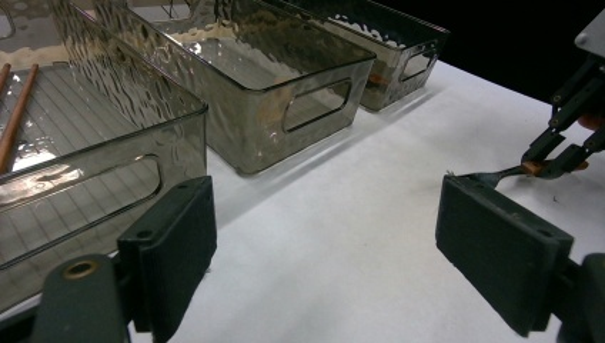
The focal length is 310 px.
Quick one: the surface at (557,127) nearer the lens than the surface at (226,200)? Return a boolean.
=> False
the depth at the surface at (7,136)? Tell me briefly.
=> 8.8in or so.
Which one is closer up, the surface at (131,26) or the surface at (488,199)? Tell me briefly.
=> the surface at (488,199)
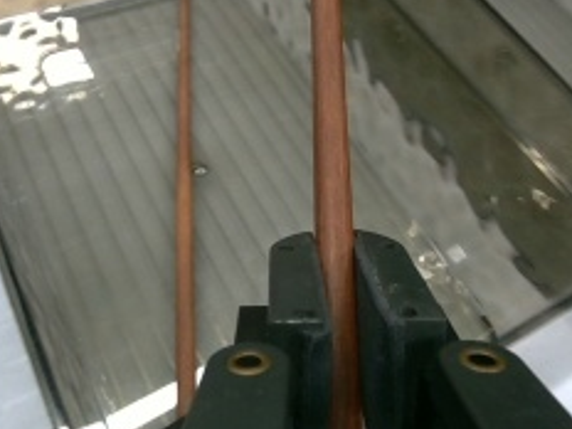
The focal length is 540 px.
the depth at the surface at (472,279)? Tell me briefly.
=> 8.9in or so.
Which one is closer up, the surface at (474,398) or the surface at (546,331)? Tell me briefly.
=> the surface at (474,398)
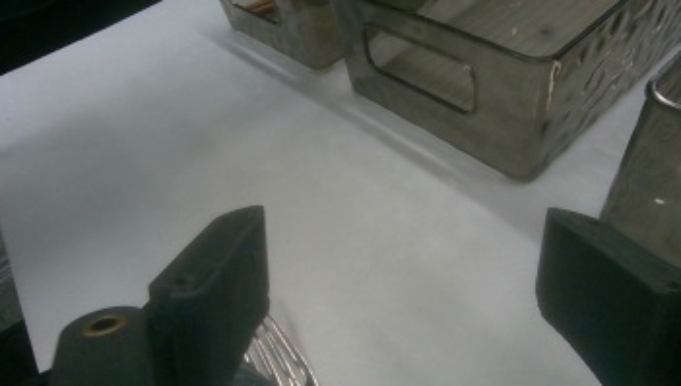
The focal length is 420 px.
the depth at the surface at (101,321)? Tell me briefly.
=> 2.6in or so.
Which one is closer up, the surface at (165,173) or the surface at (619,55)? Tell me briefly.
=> the surface at (619,55)
